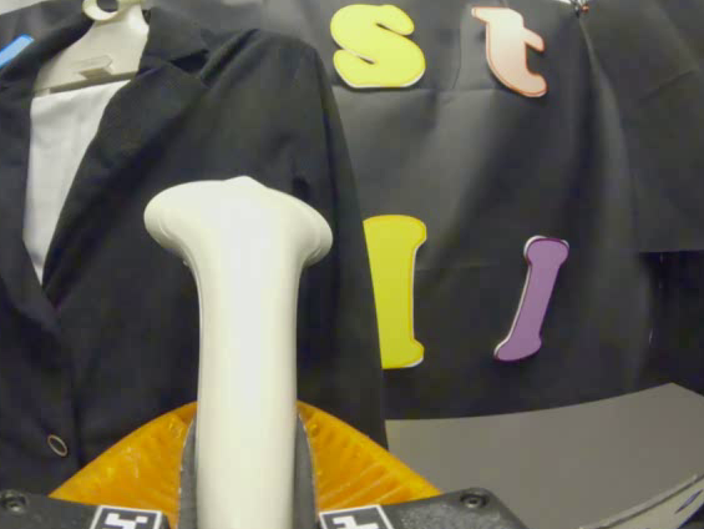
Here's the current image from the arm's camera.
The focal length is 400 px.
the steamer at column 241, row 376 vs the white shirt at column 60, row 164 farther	The white shirt
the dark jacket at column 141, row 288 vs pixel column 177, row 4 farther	Pixel column 177, row 4
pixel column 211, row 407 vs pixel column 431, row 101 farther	Pixel column 431, row 101
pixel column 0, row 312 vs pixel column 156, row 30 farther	Pixel column 156, row 30
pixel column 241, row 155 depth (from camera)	0.272m
